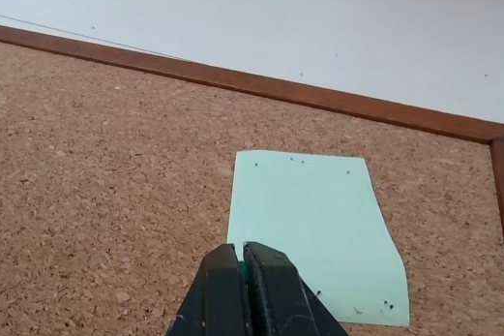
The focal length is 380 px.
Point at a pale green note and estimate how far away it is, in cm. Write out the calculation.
Pixel: (308, 206)
Endpoints: (228, 230), (393, 243)
Size in pixels = sqrt((393 - 228)^2 + (243 - 230)^2) = 166 px
Real size: about 5.4 cm
Distance = focal length * real size / size in pixels = 380 * 5.4 / 166 = 12.4 cm
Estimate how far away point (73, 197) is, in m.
0.138
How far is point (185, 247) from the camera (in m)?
0.122
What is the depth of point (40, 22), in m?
0.304
